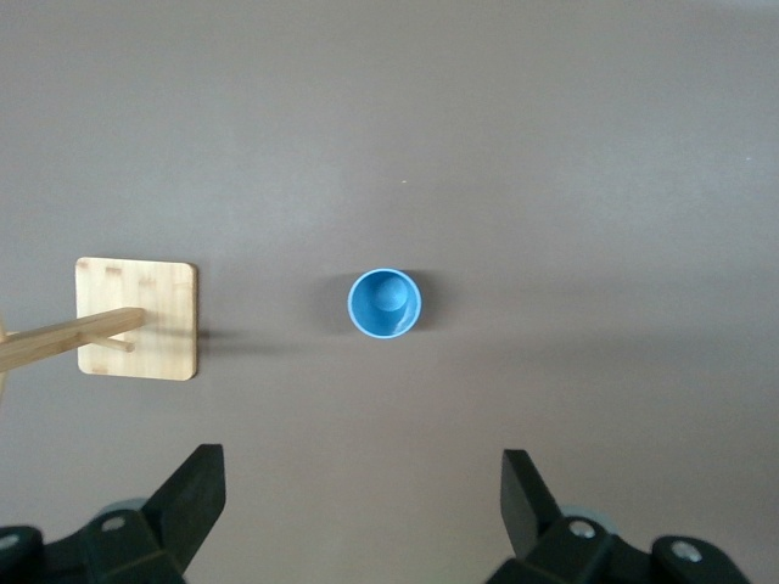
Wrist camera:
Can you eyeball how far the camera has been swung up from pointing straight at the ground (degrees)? roughly 7 deg
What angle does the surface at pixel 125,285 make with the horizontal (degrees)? roughly 0 deg
